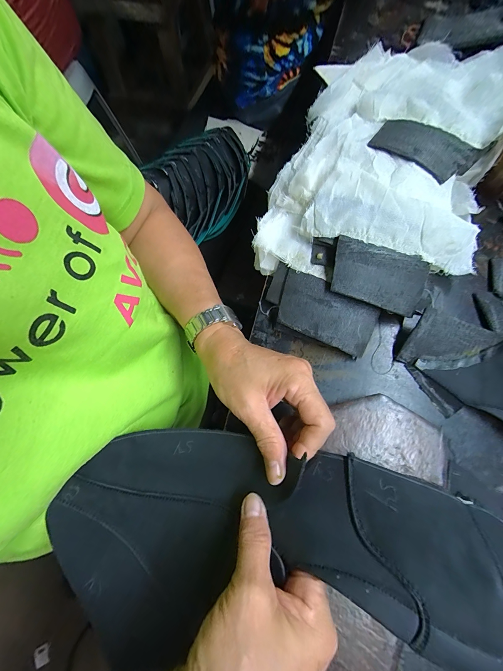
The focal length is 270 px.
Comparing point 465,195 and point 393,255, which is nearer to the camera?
point 393,255

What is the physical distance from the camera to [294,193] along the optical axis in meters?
0.34

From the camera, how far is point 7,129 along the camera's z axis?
0.14 metres

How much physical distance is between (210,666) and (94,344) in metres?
0.19

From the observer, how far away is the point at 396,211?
0.953 ft

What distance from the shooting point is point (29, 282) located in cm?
14.9

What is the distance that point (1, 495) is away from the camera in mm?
146

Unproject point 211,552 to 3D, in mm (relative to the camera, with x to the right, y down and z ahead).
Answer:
(-32, 172, 211)

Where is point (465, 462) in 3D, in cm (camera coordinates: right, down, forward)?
(21.2, 12.6, 26.5)

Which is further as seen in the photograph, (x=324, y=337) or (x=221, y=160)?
(x=221, y=160)

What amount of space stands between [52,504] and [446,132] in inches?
22.32

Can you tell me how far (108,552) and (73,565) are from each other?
0.092 ft

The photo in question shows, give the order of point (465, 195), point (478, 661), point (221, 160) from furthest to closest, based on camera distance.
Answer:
point (221, 160) → point (465, 195) → point (478, 661)

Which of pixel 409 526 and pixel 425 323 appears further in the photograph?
pixel 425 323

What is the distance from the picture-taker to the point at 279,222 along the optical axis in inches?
13.32

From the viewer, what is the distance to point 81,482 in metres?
0.23

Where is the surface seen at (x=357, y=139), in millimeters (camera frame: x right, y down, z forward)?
(138, -255, 346)

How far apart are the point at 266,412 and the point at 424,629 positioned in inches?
5.54

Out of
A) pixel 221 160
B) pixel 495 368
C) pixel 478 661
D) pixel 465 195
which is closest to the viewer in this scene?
pixel 478 661

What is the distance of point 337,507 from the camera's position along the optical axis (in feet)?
0.61

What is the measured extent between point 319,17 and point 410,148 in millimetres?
639

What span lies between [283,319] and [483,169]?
32.2cm

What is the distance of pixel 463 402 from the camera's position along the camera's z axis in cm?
27.5
